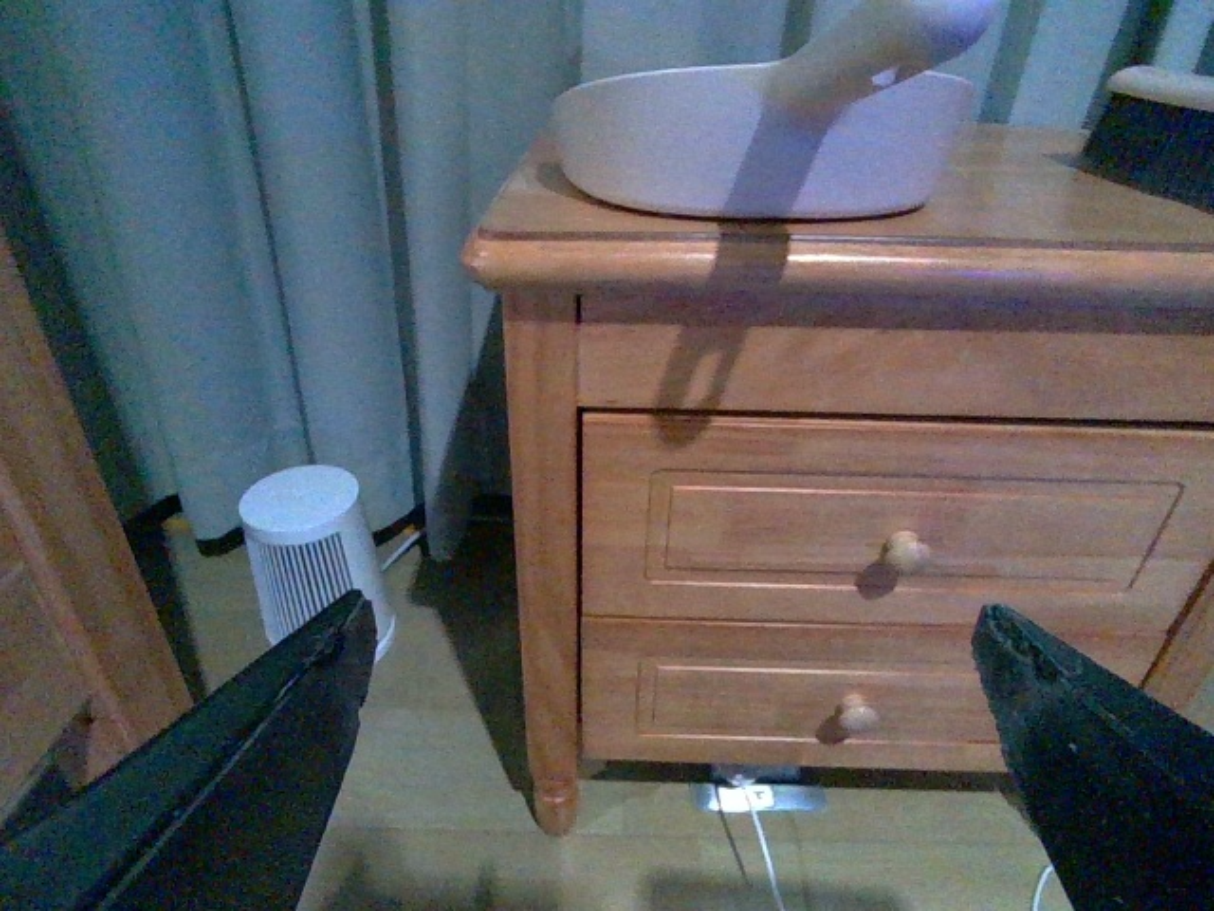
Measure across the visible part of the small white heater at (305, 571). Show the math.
True size ≈ 11.5 cm
Edge pixels: (254, 584), (373, 554)
Size in pixels = √((373 − 254)² + (584 − 554)²) = 123 px
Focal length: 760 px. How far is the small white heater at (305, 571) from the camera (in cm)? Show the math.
Depth = focal length × true size / size in pixels = 760 × 11.5 / 123 = 71.1 cm
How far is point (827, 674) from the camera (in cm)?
49.6
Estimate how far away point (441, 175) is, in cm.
66.1
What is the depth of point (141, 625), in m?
0.505
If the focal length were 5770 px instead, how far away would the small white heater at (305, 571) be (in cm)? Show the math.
Depth = focal length × true size / size in pixels = 5770 × 11.5 / 123 = 539.5 cm
